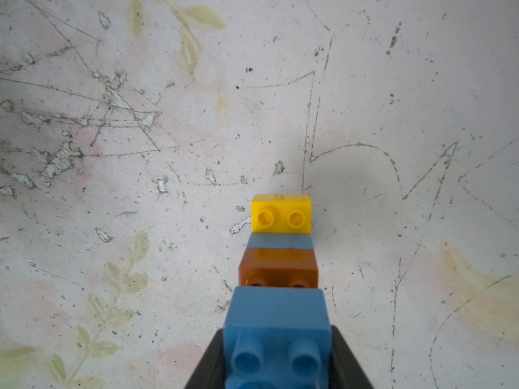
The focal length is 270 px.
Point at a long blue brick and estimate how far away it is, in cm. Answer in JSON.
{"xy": [261, 240], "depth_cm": 13.1}
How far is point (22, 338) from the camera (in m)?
0.232
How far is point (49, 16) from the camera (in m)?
0.185
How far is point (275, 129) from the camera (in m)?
0.190
